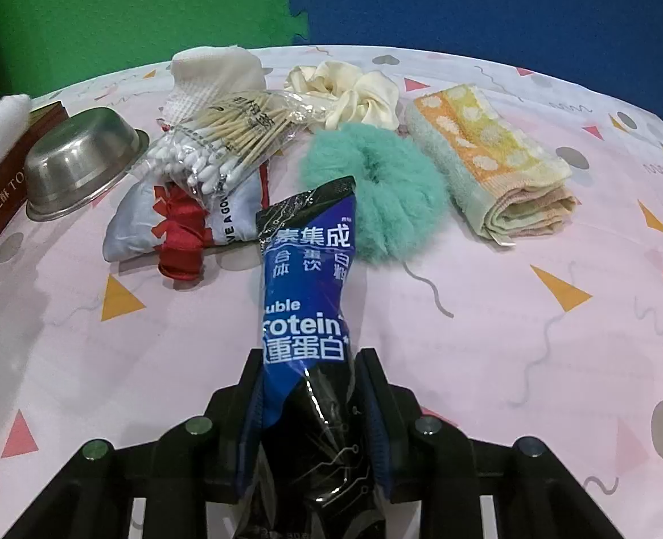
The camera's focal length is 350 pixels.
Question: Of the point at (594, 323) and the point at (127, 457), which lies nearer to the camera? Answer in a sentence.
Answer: The point at (127, 457) is closer to the camera.

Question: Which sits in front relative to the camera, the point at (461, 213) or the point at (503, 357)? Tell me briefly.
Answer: The point at (503, 357).

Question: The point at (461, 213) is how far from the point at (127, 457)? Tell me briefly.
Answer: Roughly 18.0 cm.

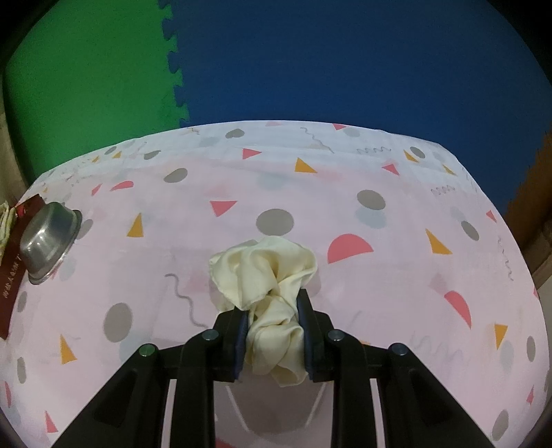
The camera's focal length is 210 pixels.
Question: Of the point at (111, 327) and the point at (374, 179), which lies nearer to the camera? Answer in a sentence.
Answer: The point at (111, 327) is closer to the camera.

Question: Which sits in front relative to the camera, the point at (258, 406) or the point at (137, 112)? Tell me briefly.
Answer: The point at (258, 406).

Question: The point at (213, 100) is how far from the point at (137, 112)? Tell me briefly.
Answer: Roughly 17.7 cm.

